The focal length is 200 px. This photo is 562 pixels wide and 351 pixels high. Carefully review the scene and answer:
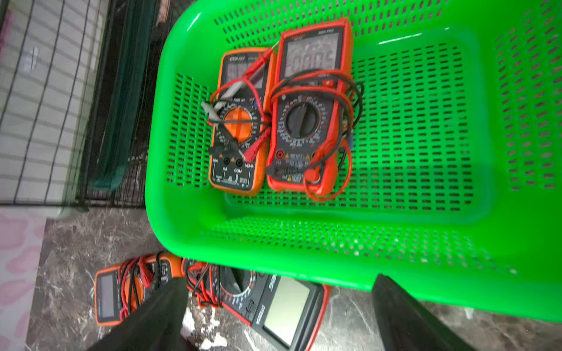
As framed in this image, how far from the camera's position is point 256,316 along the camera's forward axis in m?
0.23

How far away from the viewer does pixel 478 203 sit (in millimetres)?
185

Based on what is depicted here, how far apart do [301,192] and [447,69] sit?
19.8 centimetres

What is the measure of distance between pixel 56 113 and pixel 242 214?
199 millimetres

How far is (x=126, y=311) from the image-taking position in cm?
28.0

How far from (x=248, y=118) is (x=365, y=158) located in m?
0.14

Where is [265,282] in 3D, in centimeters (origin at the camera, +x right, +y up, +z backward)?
(-1.5, -11.5, -22.8)

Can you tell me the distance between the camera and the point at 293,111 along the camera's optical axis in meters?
0.21

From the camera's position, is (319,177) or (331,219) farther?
(331,219)

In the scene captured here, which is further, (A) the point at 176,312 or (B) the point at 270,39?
(B) the point at 270,39

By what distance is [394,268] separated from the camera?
132 millimetres

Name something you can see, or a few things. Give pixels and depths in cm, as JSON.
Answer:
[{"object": "orange multimeter", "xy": [237, 121], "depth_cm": 23.7}, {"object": "red multimeter", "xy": [310, 106], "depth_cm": 20.2}]

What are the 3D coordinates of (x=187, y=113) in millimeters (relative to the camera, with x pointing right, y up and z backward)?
(-117, 74, -252)

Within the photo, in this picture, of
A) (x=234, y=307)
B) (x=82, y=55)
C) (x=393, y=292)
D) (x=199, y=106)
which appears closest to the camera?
(x=393, y=292)

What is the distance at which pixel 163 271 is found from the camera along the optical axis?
27.3 cm

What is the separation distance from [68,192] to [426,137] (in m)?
0.34

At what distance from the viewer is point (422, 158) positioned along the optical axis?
20.5cm

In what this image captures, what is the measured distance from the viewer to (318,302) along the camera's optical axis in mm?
207
